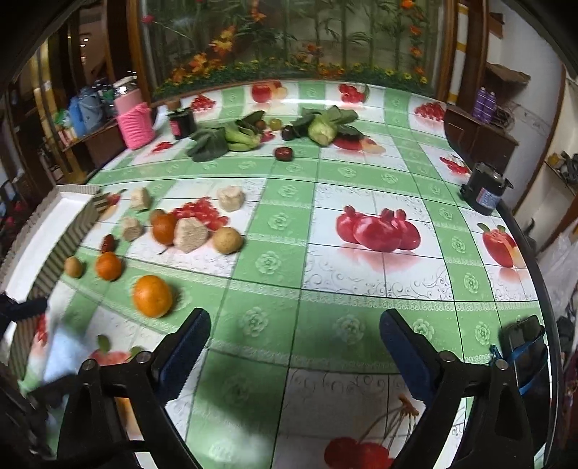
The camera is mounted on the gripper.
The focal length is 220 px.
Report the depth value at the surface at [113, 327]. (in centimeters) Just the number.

13.8

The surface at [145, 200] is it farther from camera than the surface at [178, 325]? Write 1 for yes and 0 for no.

1

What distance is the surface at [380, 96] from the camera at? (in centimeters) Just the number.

37.9

